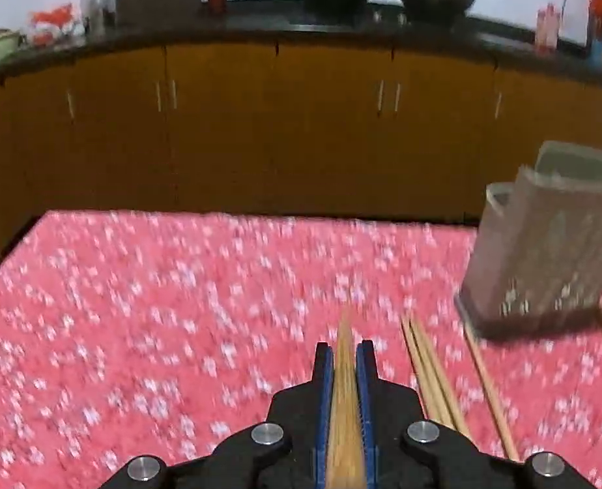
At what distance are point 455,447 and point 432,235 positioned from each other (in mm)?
360

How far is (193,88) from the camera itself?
126.0 cm

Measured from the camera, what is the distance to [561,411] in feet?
0.733

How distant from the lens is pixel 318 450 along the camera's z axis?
0.070 metres

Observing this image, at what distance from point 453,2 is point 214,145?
104.6 cm

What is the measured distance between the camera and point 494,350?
0.910ft

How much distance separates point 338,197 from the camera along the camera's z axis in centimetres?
150.4

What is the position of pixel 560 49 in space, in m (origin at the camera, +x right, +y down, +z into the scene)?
(1.298, -1.025, 1.569)

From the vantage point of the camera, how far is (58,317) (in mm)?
294

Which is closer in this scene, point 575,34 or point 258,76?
point 258,76

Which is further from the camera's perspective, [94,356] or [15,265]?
[15,265]

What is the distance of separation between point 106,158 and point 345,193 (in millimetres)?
934

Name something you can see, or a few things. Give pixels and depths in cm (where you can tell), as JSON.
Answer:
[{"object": "grey perforated utensil holder", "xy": [555, 248], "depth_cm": 23.5}, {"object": "red flowered tablecloth", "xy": [118, 352], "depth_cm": 27.1}, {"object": "wooden chopstick", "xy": [344, 417]}]

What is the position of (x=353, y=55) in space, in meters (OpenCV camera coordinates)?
(0.158, -0.614, 1.200)

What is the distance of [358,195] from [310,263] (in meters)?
1.171

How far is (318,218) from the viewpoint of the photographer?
1.557m

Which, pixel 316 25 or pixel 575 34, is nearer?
pixel 316 25

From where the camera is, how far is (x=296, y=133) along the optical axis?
4.451 ft
